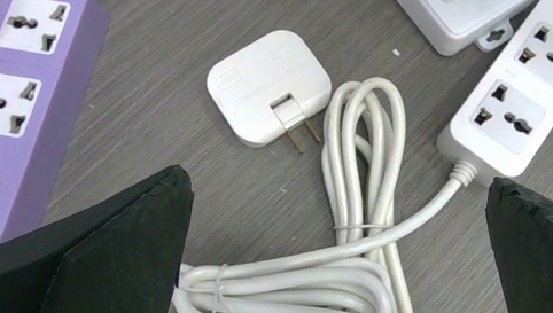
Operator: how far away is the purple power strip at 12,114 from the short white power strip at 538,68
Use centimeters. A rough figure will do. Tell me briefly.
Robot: Best guess: 30cm.
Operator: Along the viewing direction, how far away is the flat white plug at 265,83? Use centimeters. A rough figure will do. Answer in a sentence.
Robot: I'd say 30cm.
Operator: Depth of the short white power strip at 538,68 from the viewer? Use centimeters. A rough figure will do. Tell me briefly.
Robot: 27cm, roughly.
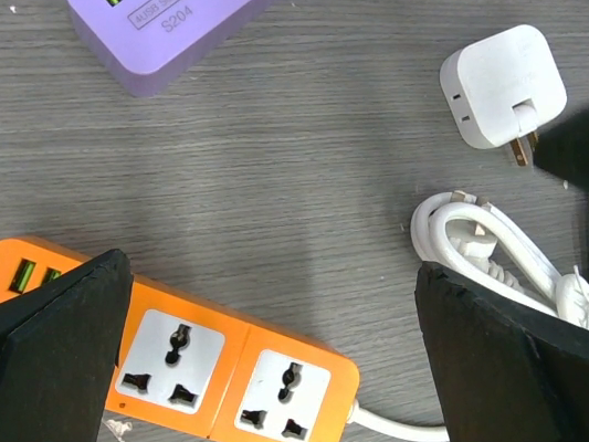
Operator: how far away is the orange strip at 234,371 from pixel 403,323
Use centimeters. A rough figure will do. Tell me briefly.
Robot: Best guess: 10cm.
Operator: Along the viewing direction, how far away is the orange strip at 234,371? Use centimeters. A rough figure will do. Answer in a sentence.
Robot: I'd say 19cm.
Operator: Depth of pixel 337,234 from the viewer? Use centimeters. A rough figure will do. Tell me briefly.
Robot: 24cm, roughly.
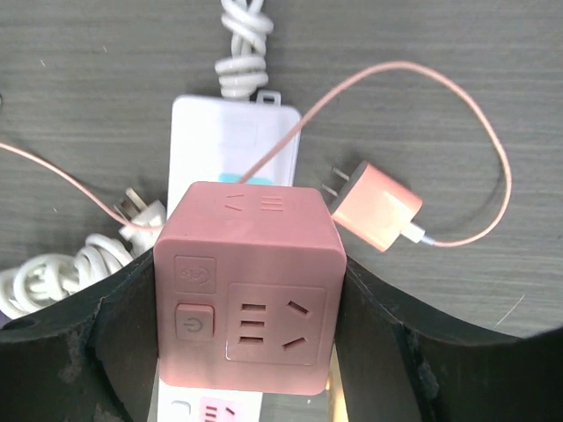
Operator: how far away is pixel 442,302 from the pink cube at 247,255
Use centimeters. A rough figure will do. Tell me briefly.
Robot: Best guess: 22cm.
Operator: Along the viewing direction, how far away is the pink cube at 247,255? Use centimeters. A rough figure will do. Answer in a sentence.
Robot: I'd say 11cm.
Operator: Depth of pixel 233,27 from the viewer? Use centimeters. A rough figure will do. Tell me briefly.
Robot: 22cm, roughly.
